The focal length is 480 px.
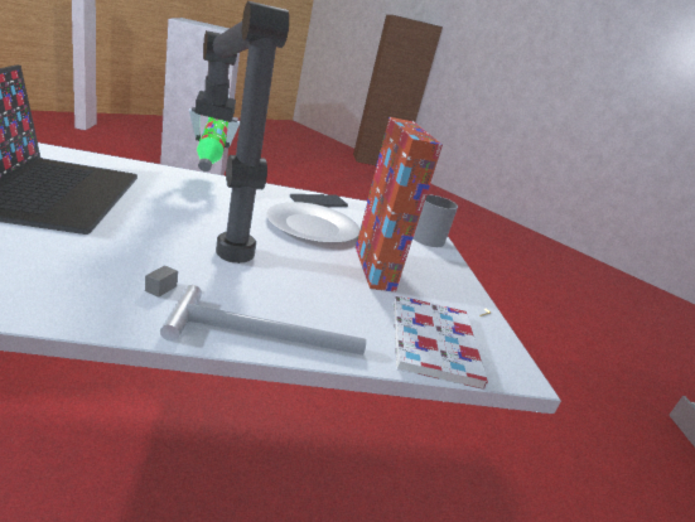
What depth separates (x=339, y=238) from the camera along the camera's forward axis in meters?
1.045

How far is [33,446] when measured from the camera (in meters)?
1.144

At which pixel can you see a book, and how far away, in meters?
(437, 343), 0.759 meters

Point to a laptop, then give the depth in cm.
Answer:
[8, 158], 94.2 cm

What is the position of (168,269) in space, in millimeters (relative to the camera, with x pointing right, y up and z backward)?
(-282, -13, -743)

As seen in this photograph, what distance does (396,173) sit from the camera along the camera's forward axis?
2.738 ft

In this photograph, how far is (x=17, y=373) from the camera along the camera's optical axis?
4.353 ft

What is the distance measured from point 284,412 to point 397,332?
80.6 centimetres

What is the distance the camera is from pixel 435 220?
112.7 cm

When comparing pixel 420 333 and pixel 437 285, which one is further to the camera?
pixel 437 285

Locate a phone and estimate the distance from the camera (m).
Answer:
(319, 199), 1.252 m

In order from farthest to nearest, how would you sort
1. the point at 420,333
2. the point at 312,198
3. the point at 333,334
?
the point at 312,198 > the point at 420,333 > the point at 333,334

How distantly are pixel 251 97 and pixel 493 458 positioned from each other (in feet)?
4.175

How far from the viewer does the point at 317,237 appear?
1.029 metres

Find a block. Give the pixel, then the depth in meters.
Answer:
(160, 280), 0.712 meters

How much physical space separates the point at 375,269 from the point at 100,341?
47.0 centimetres

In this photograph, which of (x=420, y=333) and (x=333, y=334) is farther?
(x=420, y=333)

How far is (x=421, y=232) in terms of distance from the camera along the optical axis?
1151 mm

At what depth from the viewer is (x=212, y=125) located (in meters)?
1.148

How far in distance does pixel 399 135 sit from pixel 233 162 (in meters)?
0.292

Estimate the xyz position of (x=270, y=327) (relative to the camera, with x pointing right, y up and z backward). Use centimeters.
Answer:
(-11.1, -9.5, -68.6)
